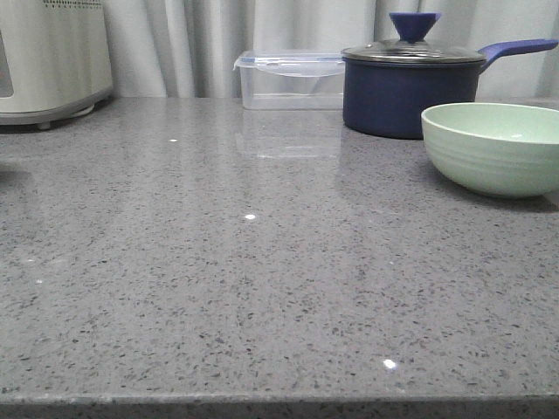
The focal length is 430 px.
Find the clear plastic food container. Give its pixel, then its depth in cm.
(255, 65), 61.9 cm
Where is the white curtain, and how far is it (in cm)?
(161, 48), 78.8 cm
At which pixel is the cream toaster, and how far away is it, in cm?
(56, 64), 51.9 cm
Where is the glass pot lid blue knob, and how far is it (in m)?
(415, 26), 0.502 m
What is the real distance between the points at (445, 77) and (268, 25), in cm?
35.9
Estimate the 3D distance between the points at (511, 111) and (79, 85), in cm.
52.0
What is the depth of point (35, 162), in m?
0.52
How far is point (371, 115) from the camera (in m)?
0.50
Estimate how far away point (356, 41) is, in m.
0.72
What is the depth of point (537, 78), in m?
0.75
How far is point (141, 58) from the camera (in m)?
0.72
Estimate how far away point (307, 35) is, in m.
0.79
